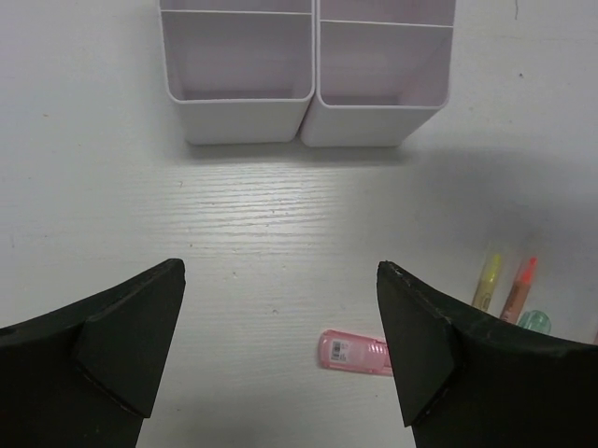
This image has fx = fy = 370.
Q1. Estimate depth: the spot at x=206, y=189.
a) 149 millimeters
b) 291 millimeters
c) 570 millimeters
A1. b

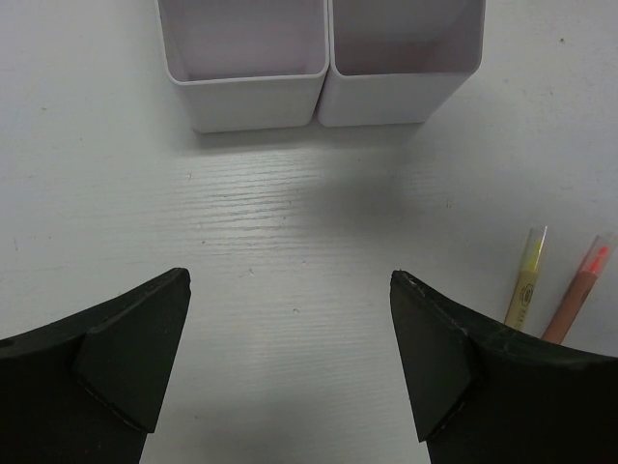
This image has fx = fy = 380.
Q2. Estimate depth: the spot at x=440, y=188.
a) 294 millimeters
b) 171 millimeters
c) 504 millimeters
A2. a

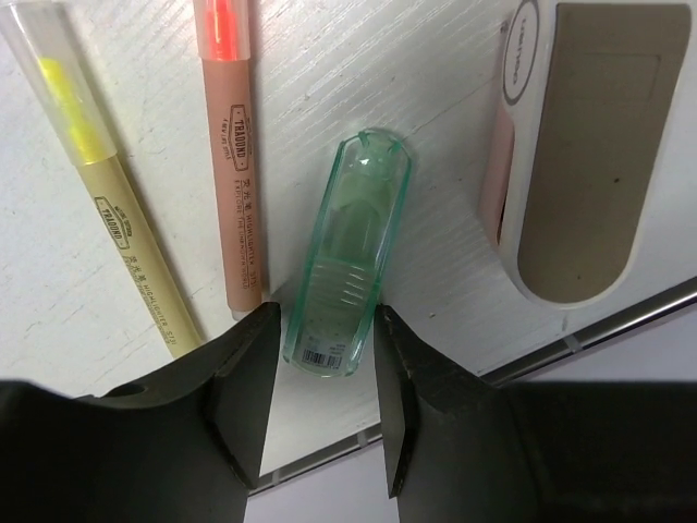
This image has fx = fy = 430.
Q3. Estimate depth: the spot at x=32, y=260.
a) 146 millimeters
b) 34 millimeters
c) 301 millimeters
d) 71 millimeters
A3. a

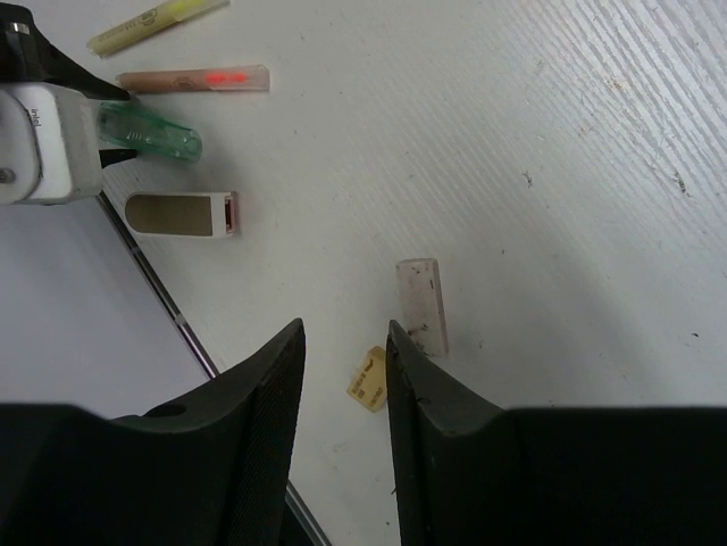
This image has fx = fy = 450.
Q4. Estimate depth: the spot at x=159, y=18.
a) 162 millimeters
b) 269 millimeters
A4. b

